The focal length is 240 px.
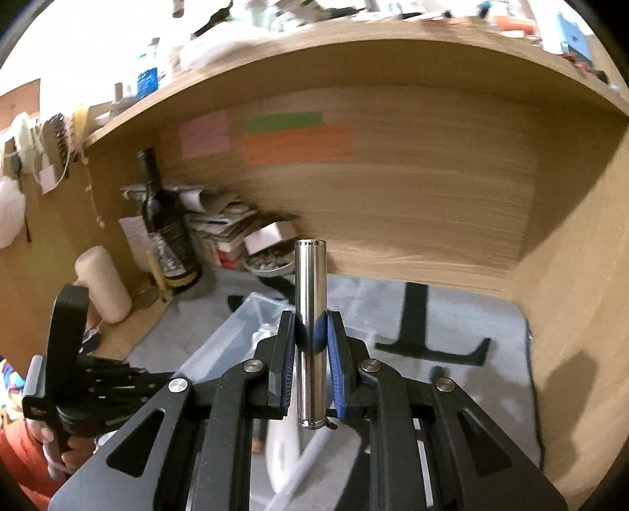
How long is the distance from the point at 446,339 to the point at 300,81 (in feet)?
1.321

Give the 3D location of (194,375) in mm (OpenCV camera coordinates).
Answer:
(-156, 156, 278)

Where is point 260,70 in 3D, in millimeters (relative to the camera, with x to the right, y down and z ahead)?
(-44, -175, 170)

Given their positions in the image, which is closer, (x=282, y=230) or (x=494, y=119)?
(x=494, y=119)

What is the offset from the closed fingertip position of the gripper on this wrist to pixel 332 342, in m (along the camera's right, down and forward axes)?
(0.009, -0.003, -0.034)

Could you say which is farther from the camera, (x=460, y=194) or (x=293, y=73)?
(x=460, y=194)

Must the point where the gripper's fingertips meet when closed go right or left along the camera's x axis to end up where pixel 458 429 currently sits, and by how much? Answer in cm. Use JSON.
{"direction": "right", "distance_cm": 3.9}

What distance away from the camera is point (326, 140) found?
0.360 metres

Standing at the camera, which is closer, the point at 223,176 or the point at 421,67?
the point at 421,67

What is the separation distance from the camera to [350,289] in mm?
407

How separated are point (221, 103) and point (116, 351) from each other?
47.3 centimetres

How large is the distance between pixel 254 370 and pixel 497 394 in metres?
0.315

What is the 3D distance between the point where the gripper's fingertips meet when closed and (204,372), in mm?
241

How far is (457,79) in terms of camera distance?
0.169 metres

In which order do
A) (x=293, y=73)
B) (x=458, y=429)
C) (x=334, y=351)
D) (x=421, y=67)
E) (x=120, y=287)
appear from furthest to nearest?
(x=120, y=287)
(x=293, y=73)
(x=421, y=67)
(x=334, y=351)
(x=458, y=429)

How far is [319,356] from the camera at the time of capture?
110 mm

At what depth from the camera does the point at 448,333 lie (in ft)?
0.992

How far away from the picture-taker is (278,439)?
18.9 cm

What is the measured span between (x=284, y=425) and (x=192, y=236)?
1.128 feet

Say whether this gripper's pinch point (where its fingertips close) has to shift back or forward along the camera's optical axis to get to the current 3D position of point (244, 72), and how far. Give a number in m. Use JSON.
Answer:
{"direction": "forward", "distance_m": 0.035}

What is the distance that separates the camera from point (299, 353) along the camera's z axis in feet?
0.367

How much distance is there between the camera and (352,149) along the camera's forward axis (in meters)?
0.354

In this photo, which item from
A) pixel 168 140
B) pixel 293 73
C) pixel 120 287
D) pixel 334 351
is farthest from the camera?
pixel 168 140

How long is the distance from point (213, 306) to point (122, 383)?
233mm

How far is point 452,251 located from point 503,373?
22.8 cm

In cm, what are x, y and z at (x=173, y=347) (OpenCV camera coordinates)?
(-21.2, 13.5, 32.2)

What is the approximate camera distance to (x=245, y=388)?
0.067 m
